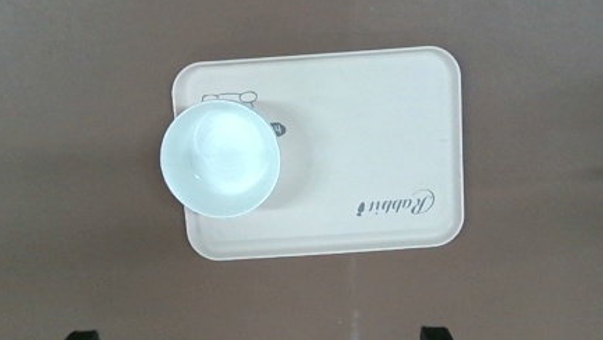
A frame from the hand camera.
(1) Edge to edge, how wide is the white bowl at pixel x=219, y=155? Report lengths in cm. Answer in JSON.
Solution: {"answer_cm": 11.9}
(2) depth of the white bowl at pixel x=219, y=155
Report lengths in cm. Answer in JSON.
Solution: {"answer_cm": 57.4}
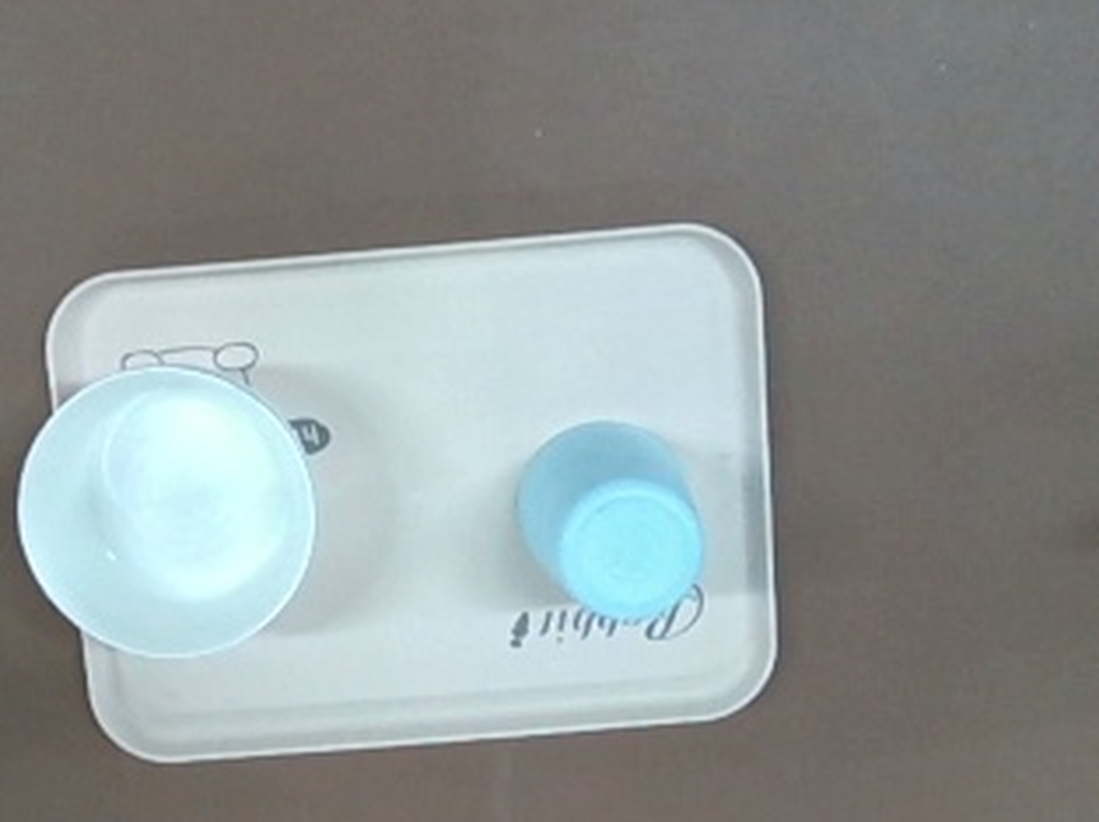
(3) Edge to edge, how wide is the light blue cup at pixel x=603, y=505? Report lengths in cm. Answer in JSON.
Solution: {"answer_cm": 6.6}
(4) depth of the white bowl at pixel x=169, y=487
Report lengths in cm. Answer in JSON.
Solution: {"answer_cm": 58.0}
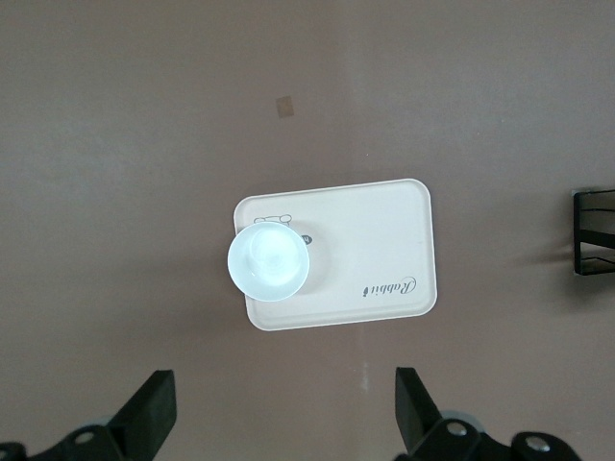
(5) depth of the white bowl
Report lengths in cm. Answer in JSON.
Solution: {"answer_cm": 57.9}
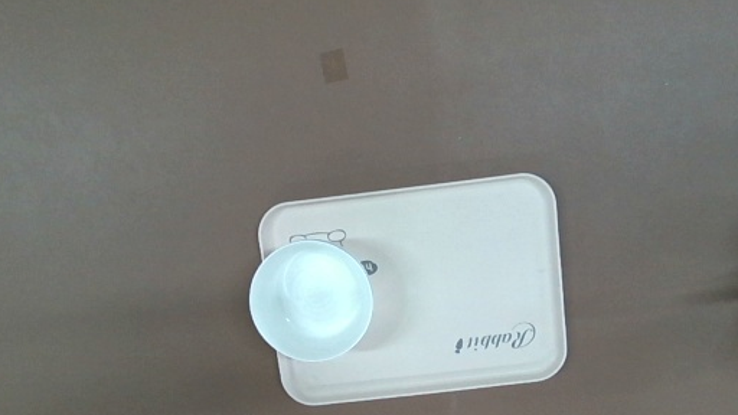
(6) depth of the white bowl
Report lengths in cm. Answer in JSON.
Solution: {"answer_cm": 57.6}
